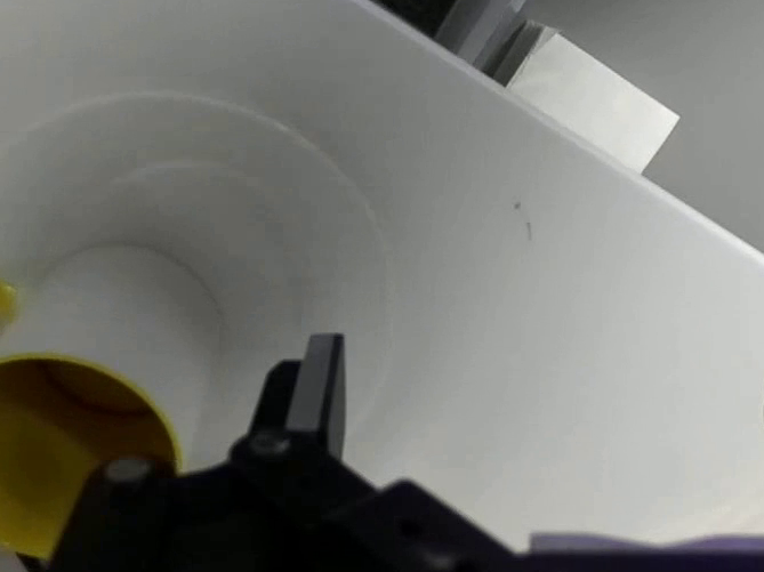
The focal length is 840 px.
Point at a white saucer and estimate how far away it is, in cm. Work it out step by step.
Location: (169, 172)
Opposite edges: (29, 130), (372, 401)
Apparent size = √((372 − 29)² + (401 − 130)²) = 437 px
True size ≈ 18.2 cm
Distance from the camera = focal length × true size / apparent size = 840 × 18.2 / 437 = 35.0 cm
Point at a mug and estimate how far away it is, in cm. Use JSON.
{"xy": [2, 435], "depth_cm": 30.4}
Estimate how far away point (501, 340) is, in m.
0.381
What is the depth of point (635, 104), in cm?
51.2
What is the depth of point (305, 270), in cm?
35.4
